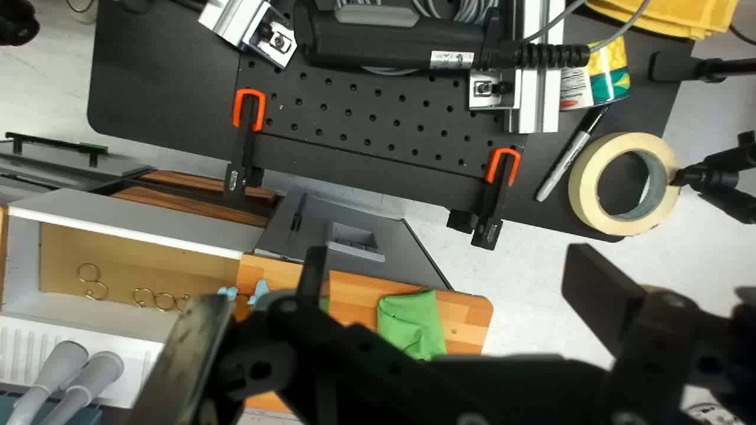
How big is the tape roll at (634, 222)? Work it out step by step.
Actual span ≈ 13.6 cm
Edges: (624, 133), (624, 235)
Span in pixels = 235 - 133 = 102 px
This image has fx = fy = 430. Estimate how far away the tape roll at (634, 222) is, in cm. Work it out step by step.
Depth = focal length * actual span / span in pixels = 430 * 13.6 / 102 = 57.3 cm
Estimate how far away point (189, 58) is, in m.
0.49
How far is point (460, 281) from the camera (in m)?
1.28
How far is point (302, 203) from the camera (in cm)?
105.7
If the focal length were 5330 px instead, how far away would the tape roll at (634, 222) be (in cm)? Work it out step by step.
Depth = focal length * actual span / span in pixels = 5330 * 13.6 / 102 = 710.7 cm
